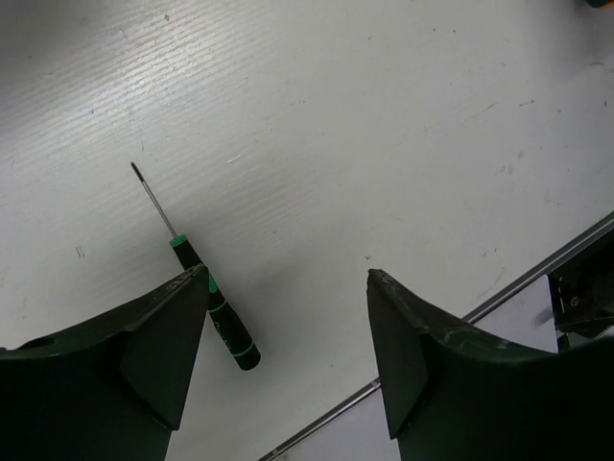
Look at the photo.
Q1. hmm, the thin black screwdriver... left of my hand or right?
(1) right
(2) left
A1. 2

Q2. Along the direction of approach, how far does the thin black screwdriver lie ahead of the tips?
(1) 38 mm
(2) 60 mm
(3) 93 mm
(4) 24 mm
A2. 4

